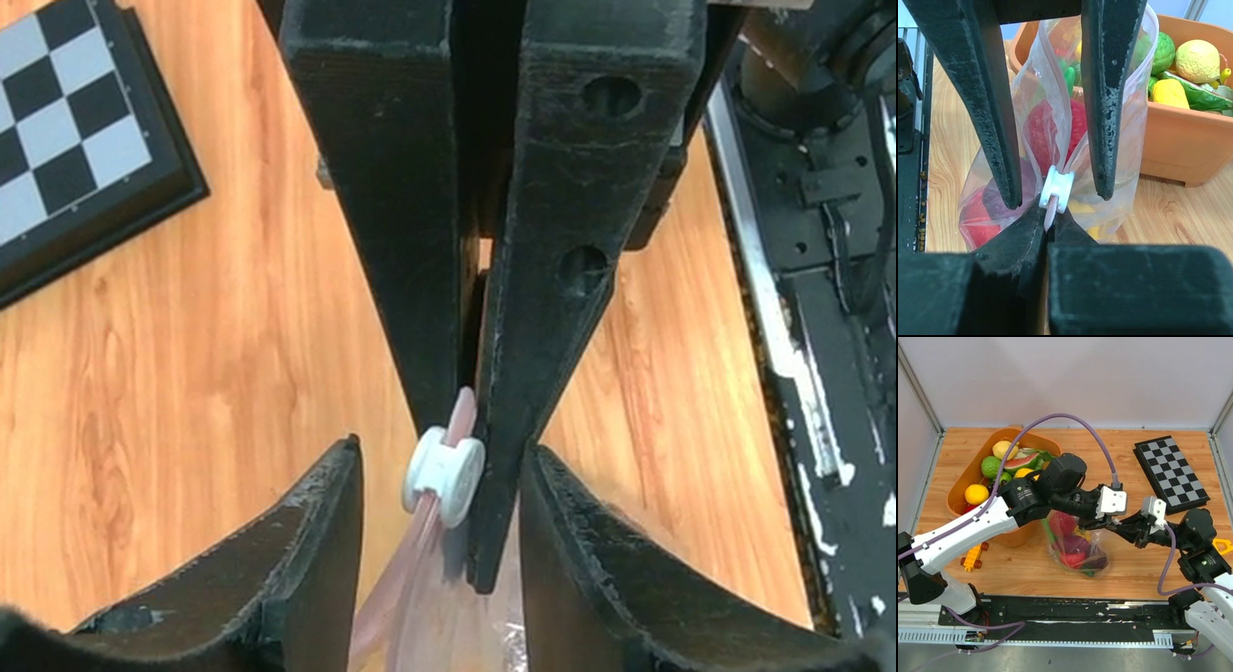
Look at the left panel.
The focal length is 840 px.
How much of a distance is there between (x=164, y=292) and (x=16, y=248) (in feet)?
0.287

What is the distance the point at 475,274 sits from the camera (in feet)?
0.483

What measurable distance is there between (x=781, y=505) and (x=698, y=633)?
0.371 meters

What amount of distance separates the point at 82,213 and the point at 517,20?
1.438 feet

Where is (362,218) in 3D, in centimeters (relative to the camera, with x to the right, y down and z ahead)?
(-1.3, -1.8, 12.9)

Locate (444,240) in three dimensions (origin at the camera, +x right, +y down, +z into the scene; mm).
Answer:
(-1, -15, 130)

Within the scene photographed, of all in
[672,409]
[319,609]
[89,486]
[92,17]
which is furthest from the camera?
[92,17]

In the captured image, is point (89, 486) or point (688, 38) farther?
point (89, 486)

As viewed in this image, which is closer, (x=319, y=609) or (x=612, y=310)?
(x=319, y=609)

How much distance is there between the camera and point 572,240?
12.6 centimetres

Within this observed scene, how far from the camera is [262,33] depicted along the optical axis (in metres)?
0.538

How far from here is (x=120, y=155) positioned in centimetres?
49.1

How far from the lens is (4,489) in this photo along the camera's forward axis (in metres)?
0.493

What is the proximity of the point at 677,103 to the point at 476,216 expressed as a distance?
42 millimetres

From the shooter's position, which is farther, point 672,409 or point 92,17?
point 92,17

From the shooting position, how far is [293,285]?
0.489 metres

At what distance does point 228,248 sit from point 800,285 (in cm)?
32.4

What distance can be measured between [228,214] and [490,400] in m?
0.399

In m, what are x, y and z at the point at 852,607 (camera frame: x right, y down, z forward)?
(0.192, 0.129, 0.389)

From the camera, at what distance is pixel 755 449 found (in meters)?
0.416

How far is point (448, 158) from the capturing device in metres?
0.118

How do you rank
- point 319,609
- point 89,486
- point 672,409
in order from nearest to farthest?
point 319,609 → point 672,409 → point 89,486

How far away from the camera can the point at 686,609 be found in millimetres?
76
